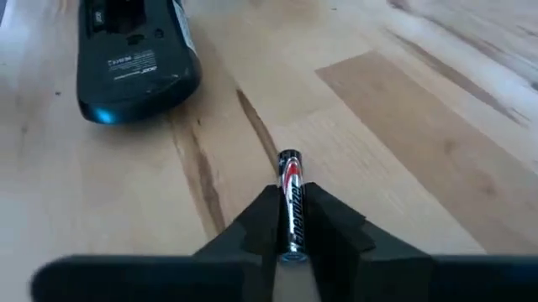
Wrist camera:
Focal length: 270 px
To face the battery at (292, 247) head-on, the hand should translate 0.3 centimeters left and 0.2 centimeters down.
